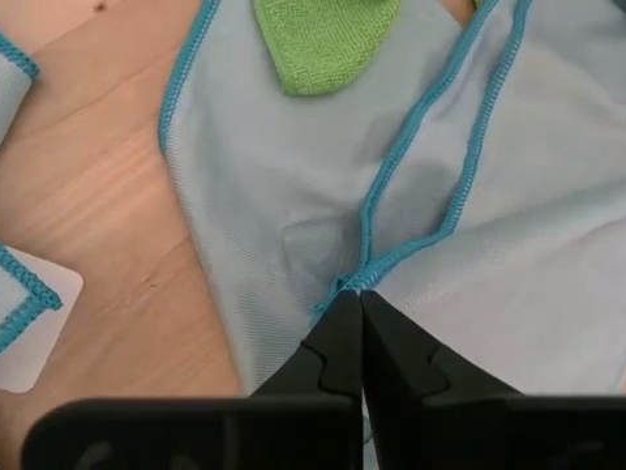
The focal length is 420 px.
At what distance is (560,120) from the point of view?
0.798ft

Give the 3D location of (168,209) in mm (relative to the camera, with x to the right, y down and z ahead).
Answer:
(-61, -11, 181)

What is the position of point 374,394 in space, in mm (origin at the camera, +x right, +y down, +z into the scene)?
(12, 32, 84)

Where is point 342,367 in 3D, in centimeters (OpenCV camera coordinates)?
(0.5, 2.1, 6.6)

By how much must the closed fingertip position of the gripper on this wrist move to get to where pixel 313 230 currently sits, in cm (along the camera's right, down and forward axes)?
(-1.2, -2.2, 8.8)

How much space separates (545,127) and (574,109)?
0.079 ft

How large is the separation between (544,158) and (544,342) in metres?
0.105

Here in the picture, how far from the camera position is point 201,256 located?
0.582 feet

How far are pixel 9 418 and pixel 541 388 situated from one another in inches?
10.19

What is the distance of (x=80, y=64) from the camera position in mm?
173

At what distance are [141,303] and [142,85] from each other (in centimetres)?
9.2

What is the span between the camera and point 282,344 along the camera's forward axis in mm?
186

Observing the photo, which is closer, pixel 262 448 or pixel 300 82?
pixel 262 448

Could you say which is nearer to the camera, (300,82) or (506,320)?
(300,82)

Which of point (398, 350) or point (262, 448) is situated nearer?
point (262, 448)

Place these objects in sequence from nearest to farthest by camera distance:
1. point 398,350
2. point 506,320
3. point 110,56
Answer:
point 398,350, point 110,56, point 506,320

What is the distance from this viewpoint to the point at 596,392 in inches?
9.86

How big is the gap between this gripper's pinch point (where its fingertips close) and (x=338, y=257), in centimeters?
9.1

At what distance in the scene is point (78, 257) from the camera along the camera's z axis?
169 mm

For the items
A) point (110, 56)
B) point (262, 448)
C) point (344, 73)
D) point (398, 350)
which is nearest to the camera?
point (262, 448)

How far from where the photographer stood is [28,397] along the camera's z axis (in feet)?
0.528

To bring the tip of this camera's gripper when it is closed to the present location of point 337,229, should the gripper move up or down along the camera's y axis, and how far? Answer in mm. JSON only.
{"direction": "up", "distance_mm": 23}

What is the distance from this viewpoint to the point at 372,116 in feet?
0.696

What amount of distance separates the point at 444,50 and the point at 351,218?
0.356 feet

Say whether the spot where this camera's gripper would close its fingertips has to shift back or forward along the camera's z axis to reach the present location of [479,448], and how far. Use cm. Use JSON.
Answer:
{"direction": "back", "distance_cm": 6.7}

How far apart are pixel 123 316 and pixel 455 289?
6.12 inches

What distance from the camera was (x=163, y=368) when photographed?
177mm
